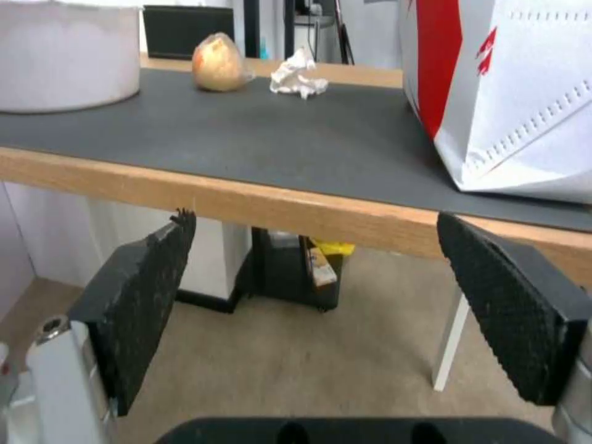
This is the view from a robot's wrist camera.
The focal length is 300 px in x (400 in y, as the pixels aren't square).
Where along the depth axis is point column 266, row 23, counting from the camera?
(A) 2.69 m (B) 5.61 m (C) 1.29 m
=> (C)
Work out how far point column 200, row 365 is from the camera's viewpoint.
(A) 1.04 m (B) 0.50 m (C) 2.17 m
=> (A)
How far back from the lens is point column 300, row 301?
(A) 3.67 m (B) 1.24 m (C) 2.13 m
=> (B)
How far back from the lens is point column 393, row 24?
(A) 1.33 m (B) 2.64 m (C) 5.25 m (D) 0.67 m
=> (B)
What depth would a depth sensor at the camera report for point column 218, row 172?
(A) 0.15 m (B) 0.49 m (C) 0.27 m (D) 0.88 m
=> (C)
Tell me the distance from the viewpoint to point column 366, row 20.
(A) 2.71 m (B) 4.54 m (C) 12.76 m (D) 7.61 m
=> (A)
is point column 538, row 139 further away than 0.093 m from cam
(A) No (B) Yes
=> (B)
